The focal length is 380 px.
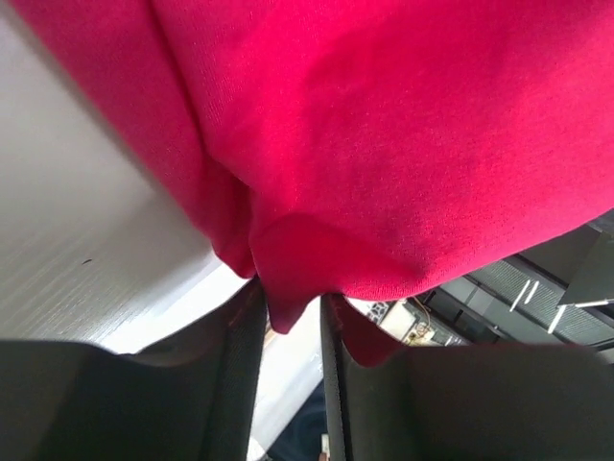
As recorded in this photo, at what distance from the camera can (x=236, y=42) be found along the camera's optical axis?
8.1cm

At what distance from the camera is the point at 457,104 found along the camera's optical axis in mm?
98

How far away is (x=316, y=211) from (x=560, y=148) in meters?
0.070

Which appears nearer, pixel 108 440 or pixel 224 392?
pixel 108 440

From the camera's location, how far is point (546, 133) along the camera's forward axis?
0.100m

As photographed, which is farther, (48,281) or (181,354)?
(48,281)

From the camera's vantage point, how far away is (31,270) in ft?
0.284

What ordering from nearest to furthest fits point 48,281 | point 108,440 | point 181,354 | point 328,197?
point 108,440 → point 181,354 → point 48,281 → point 328,197

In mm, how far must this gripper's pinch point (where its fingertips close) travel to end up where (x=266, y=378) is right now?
215

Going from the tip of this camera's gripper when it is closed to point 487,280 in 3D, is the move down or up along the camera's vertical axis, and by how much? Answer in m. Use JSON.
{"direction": "down", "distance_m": 0.519}

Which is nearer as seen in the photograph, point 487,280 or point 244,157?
point 244,157

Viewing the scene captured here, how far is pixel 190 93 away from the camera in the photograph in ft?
0.289

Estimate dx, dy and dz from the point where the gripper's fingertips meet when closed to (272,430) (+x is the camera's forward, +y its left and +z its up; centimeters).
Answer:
(48.2, 5.1, -31.5)

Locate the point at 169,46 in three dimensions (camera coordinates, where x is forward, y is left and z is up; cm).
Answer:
(7.9, 2.9, 4.0)

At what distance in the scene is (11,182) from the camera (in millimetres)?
72

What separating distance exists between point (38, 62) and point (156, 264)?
0.071 meters

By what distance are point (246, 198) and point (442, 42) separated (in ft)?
0.231

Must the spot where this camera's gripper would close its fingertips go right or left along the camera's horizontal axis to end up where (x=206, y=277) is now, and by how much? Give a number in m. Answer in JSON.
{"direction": "left", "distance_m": 0.035}

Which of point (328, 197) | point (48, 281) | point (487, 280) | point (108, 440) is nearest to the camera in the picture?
point (108, 440)

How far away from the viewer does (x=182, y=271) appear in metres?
0.138

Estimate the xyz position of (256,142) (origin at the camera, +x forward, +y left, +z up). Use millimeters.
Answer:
(101, 13, 24)

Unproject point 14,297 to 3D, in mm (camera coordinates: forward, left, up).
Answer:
(87, 68, -15)

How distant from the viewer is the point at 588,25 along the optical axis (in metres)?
0.086

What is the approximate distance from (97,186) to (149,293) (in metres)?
0.052

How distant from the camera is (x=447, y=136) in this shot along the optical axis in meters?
0.101

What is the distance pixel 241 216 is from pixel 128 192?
0.038 m

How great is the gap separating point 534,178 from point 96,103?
0.367 feet
